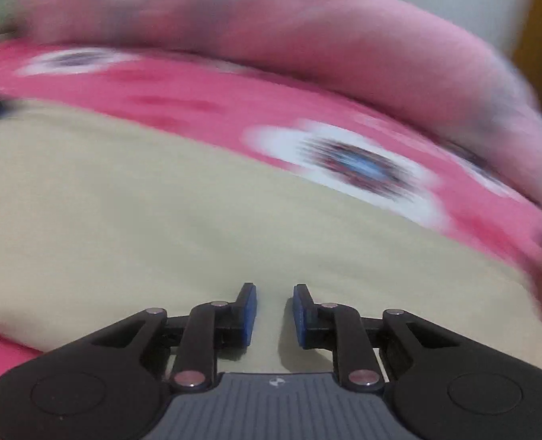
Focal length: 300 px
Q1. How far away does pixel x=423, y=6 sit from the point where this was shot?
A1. Its depth is about 153.7 centimeters.

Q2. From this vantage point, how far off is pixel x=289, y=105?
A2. 45.2 centimeters or so.

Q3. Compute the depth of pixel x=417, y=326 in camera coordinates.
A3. Around 7.8 centimeters.

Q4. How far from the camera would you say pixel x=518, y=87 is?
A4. Close to 48.2 centimeters.

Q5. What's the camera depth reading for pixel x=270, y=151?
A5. Pixel x=270, y=151 sits about 32.2 centimeters away.

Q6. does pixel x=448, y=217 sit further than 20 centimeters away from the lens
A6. Yes.

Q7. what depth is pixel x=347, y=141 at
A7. Maybe 39.7 centimeters.

